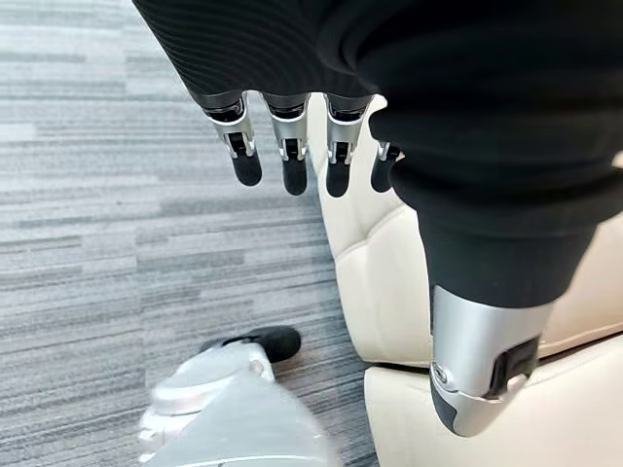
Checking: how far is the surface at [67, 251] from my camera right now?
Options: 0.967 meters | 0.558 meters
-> 0.558 meters
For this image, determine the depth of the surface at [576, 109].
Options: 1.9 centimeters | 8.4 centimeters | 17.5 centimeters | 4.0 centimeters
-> 4.0 centimeters
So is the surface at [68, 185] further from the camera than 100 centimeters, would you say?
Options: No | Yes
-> No
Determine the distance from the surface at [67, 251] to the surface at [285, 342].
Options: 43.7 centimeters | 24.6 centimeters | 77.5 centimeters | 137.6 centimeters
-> 43.7 centimeters
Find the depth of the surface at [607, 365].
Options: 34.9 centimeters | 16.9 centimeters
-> 34.9 centimeters
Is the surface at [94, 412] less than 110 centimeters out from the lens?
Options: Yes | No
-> Yes
